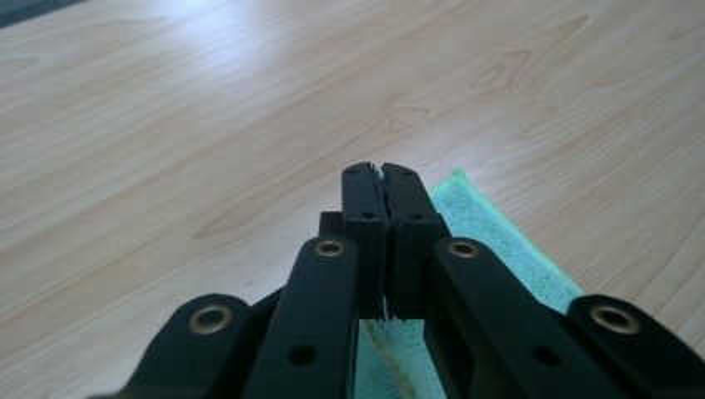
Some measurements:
* **viewer distance to pixel (72, 320):** 16.4 centimetres
* **pixel (60, 19) camera distance:** 25.0 centimetres
* **distance pixel (584, 228) to pixel (649, 311):** 4.9 centimetres
* **pixel (584, 228) distance from lens:** 19.8 centimetres
* **pixel (60, 19) → pixel (413, 29) length:** 24.9 centimetres
* **Euclidean pixel (165, 37)–pixel (72, 320):** 18.8 centimetres
* **pixel (413, 29)/pixel (601, 165) closer to camera:** pixel (601, 165)
